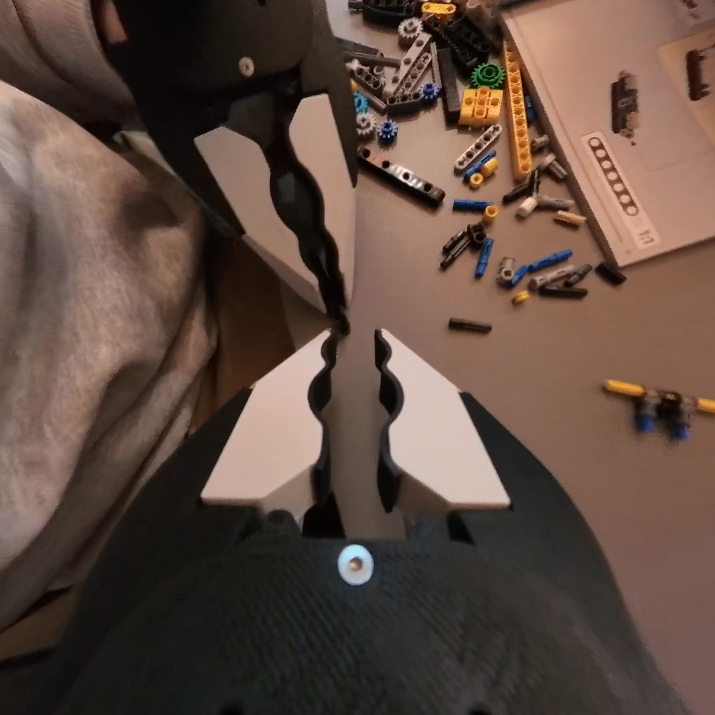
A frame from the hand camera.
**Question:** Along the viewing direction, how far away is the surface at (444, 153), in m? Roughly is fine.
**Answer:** 0.20 m

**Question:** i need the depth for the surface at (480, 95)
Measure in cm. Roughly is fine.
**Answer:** 20 cm

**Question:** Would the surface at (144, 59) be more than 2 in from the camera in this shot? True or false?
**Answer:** True

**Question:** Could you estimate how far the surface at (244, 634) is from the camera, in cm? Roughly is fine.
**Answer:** 4 cm

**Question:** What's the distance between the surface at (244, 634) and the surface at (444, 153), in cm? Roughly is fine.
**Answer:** 25 cm

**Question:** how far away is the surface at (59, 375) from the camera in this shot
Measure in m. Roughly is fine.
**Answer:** 0.13 m

